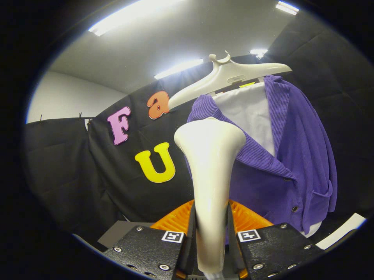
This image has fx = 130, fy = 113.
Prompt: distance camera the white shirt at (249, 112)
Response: 26.1 cm

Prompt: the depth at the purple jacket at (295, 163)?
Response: 20.4 cm

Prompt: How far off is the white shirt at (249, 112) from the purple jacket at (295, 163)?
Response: 17.5 cm

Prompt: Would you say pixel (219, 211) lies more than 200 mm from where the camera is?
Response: Nope

